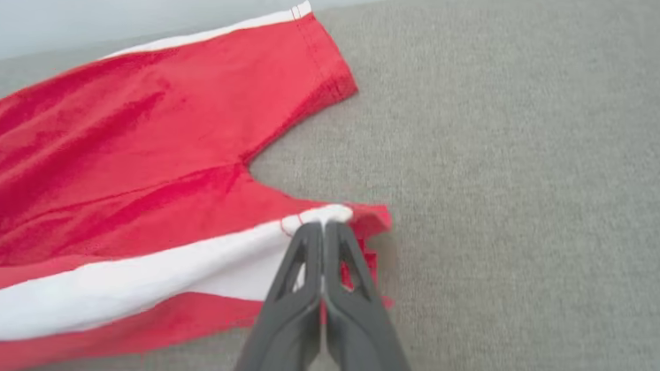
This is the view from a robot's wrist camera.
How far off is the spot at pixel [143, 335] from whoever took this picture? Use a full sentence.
In camera coordinates, the spot at pixel [143, 335] has a depth of 0.199 m.
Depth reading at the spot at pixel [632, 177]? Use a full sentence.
The depth at the spot at pixel [632, 177] is 0.222 m.
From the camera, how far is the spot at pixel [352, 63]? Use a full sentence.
The spot at pixel [352, 63] lies at roughly 0.316 m from the camera.
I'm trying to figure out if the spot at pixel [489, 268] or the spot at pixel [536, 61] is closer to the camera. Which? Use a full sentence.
Comparing how far the spot at pixel [489, 268] and the spot at pixel [536, 61] are from the camera, the nearer is the spot at pixel [489, 268].
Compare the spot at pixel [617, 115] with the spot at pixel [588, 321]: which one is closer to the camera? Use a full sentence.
In the depth comparison of the spot at pixel [617, 115] and the spot at pixel [588, 321], the closer one is the spot at pixel [588, 321].
